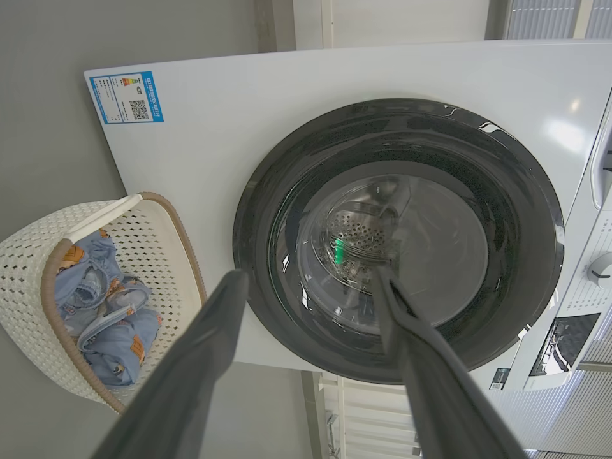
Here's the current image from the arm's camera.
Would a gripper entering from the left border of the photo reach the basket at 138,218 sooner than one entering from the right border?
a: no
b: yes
b
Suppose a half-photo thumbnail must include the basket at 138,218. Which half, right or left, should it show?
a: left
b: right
a
